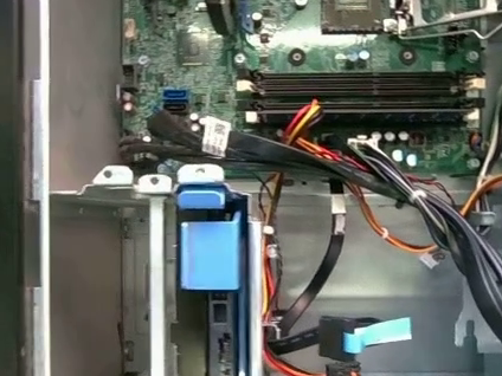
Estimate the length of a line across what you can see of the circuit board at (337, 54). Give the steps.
Real span ≈ 24.3 cm
Edges: (123, 54), (482, 54)
Span in the image = 482 - 123 = 359 px
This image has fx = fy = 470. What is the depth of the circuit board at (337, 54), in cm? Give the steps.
Depth = focal length · real span / span in the image = 470 · 24.3 / 359 = 31.8 cm
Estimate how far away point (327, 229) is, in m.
0.335
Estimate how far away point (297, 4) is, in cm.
31.5
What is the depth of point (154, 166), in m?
0.320
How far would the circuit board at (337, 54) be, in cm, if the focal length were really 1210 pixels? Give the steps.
Depth = focal length · real span / span in the image = 1210 · 24.3 / 359 = 81.9 cm
